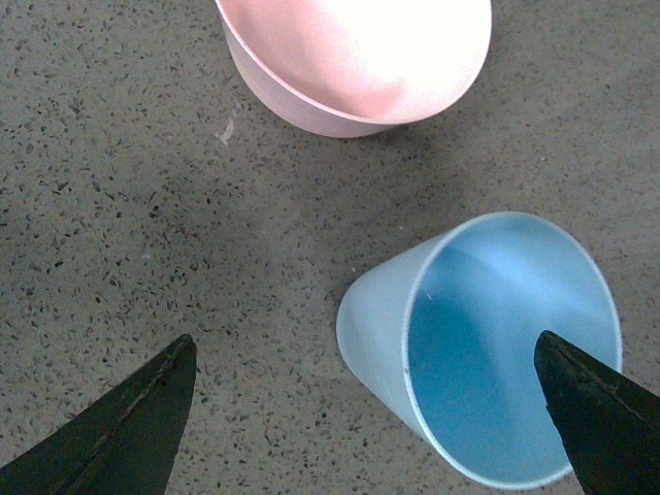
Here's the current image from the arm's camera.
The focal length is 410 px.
Q: Distance of the point at (252, 327) from the lens? Round it. Use a full sentence.
A: In camera coordinates, the point at (252, 327) has a depth of 17 cm.
Q: Do you think the point at (165, 251) or the point at (138, 400) is closer to the camera? Use a full sentence.
A: In the comparison between the point at (165, 251) and the point at (138, 400), the closer to the camera is the point at (138, 400).
Q: checking depth order, the point at (80, 213) or the point at (261, 35) nearer the camera? Use a full sentence.
A: Of the point at (80, 213) and the point at (261, 35), the shallower in depth is the point at (80, 213).
